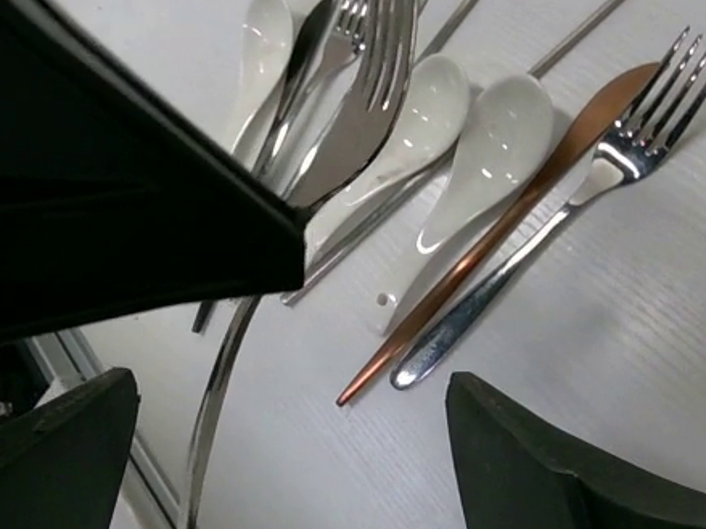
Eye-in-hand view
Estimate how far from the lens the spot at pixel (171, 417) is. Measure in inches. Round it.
About 15 in.
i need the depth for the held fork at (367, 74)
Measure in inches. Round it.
I'd estimate 5 in.
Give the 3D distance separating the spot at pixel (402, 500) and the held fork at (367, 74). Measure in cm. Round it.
Looks like 23 cm.
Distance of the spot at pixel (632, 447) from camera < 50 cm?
yes
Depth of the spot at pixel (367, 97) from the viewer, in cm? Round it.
It's 13 cm away.
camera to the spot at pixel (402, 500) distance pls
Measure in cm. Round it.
About 30 cm.
